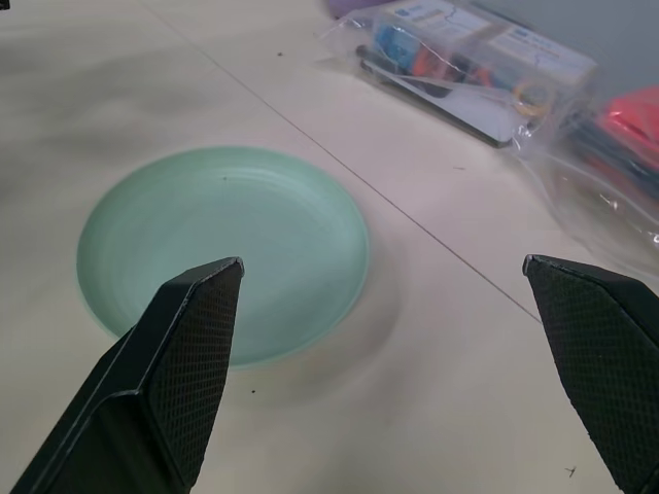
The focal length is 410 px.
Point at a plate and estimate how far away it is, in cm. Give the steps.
Location: (221, 248)
Edge pixels: (90, 217), (362, 286)
Size in the image = √((362 - 90)² + (286 - 217)²) = 281 px
True size ≈ 18.8 cm
Distance from the camera = focal length · true size / size in the image = 410 · 18.8 / 281 = 27.4 cm
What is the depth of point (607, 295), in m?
0.071
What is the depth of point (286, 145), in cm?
39.3
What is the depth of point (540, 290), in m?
0.095
